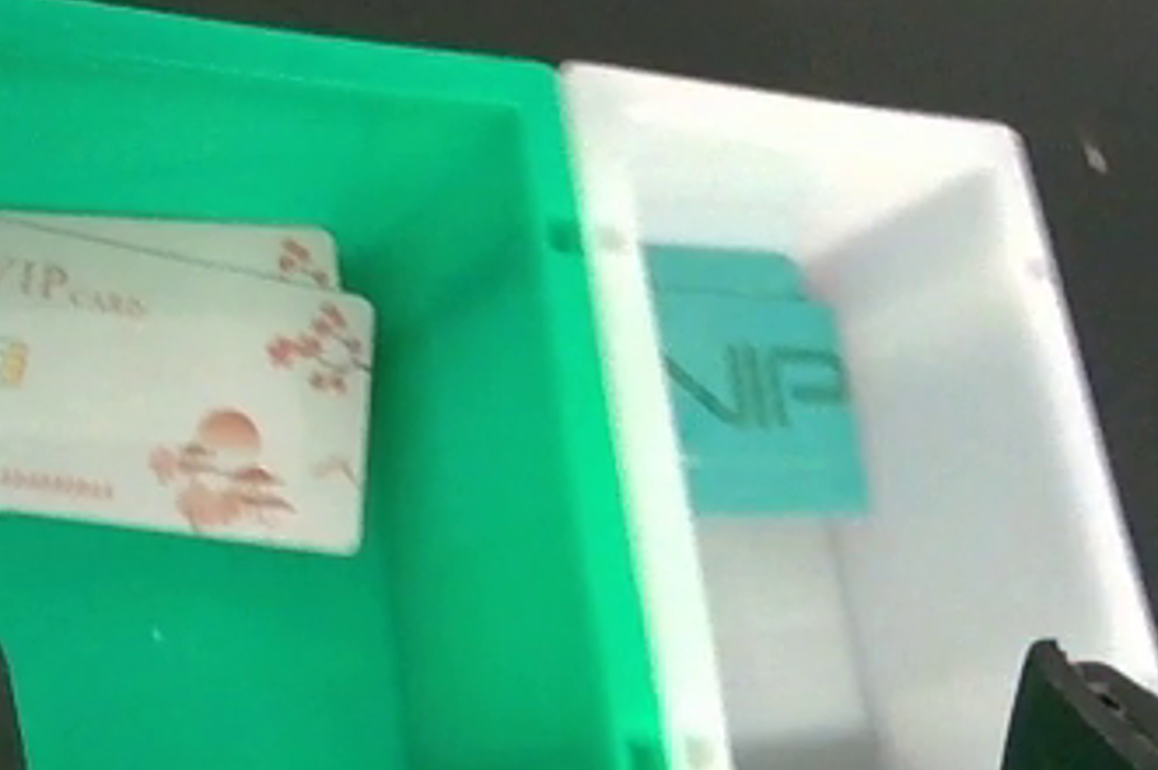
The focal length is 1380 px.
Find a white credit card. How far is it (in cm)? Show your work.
Position in the image: (103, 383)
Opposite edges: (133, 525), (160, 257)
Span in pixels = √((160 − 133)² + (525 − 257)²) = 269 px
True span ≈ 5.2 cm
Distance = focal length × true span ÷ span in pixels = 1380 × 5.2 ÷ 269 = 26.7 cm
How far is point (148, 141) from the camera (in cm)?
24.2
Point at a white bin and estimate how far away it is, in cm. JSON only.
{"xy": [841, 656], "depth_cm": 32.8}
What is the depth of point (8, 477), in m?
0.245
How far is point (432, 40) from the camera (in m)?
0.345
